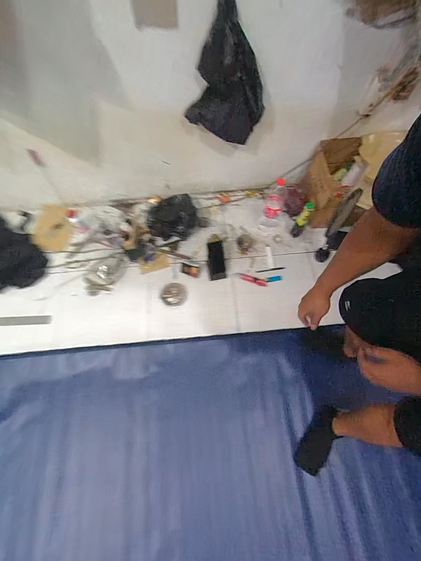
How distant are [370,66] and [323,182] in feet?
1.53

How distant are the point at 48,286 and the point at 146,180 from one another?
27.75 inches

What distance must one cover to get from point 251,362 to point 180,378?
31.4 cm

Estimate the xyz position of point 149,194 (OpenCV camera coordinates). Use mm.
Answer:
(-339, -474, 1433)

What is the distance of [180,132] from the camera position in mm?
1093

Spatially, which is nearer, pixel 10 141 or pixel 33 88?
pixel 33 88

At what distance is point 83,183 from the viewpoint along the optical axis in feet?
4.26

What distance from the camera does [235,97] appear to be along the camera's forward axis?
1.02 metres

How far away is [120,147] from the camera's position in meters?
1.15

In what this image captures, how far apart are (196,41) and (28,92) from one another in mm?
585

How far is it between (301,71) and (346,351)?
1123 mm

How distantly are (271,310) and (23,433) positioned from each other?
3.754 feet

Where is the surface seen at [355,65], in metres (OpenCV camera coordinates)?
(0.566, -0.841, 1.015)

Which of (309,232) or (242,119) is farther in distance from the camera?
(309,232)

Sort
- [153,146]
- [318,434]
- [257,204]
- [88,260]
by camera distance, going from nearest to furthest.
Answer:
[318,434] → [153,146] → [88,260] → [257,204]

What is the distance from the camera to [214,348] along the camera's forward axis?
44.53 inches

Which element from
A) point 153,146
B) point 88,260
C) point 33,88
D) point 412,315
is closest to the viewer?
point 412,315

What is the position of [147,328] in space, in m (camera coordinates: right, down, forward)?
(-0.284, 0.217, 1.172)

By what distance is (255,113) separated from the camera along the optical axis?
1085 millimetres

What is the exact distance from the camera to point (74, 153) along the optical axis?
114.0cm

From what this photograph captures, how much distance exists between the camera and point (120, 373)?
1.07 metres

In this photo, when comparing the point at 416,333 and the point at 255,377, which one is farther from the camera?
the point at 255,377

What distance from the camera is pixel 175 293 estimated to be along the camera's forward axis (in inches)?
47.91
